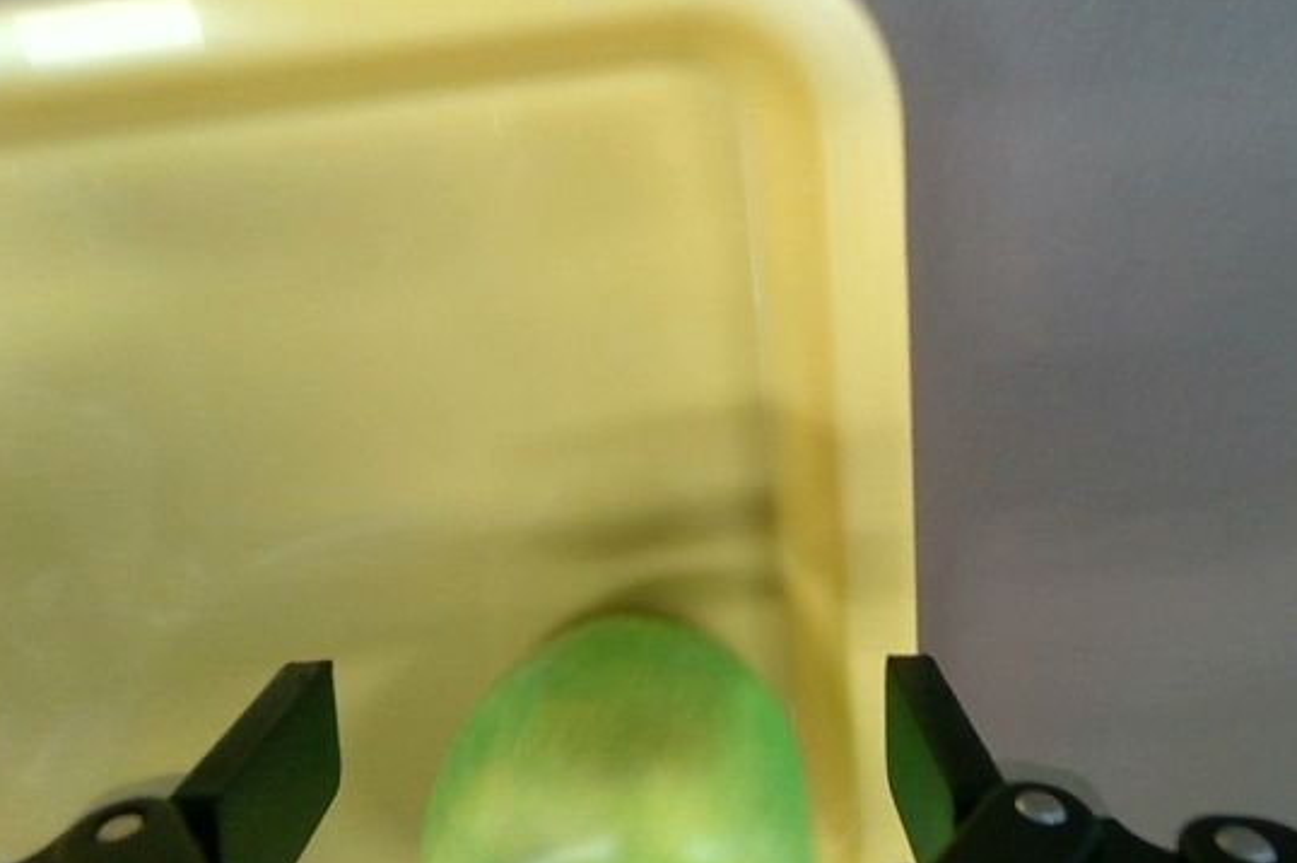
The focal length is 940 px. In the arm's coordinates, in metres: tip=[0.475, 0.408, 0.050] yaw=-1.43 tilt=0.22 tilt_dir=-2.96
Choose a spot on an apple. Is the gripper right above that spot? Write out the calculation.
Apple: pixel (623, 779)
Going straight down, the gripper lands at: (620, 535)
Gap right in the picture: about 0.002 m
Gap up in the picture: about -0.012 m
Picture right, in the arm's axes = (cos(yaw), sin(yaw)) = (cos(-1.43), sin(-1.43)) = (0.140, -0.990)
Picture up, in the arm's axes = (-sin(yaw), cos(yaw)) = (0.990, 0.140)
Move = gap right * picture right + gap up * picture up = 0.002 * (0.140, -0.990) + (-0.012) * (0.990, 0.140) = (-0.012, -0.004) m
Target = tip + move = (0.475, 0.408) + (-0.012, -0.004) = (0.463, 0.404) m
Distance to move = sqrt((-0.012)^2 + (-0.004)^2) = 0.013 m
Lined up (within 0.02 m)? 0.013 < 0.02, so yes
